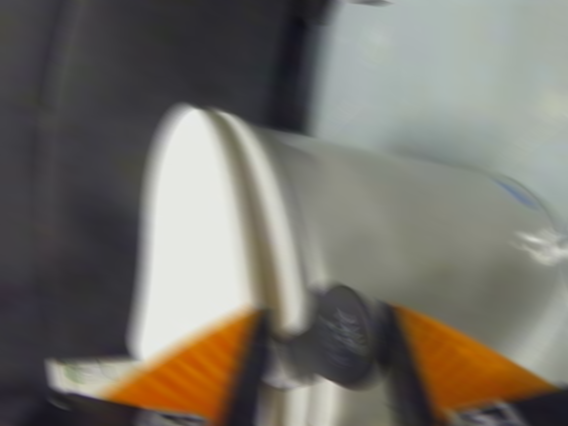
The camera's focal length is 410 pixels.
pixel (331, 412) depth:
0.189 m
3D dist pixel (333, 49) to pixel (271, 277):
0.740 m
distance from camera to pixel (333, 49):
0.796 m
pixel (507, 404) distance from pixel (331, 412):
0.138 m
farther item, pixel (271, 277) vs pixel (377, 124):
pixel (377, 124)
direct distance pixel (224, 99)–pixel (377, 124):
0.300 m
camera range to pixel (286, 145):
0.262 m
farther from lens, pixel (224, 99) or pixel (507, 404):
pixel (224, 99)
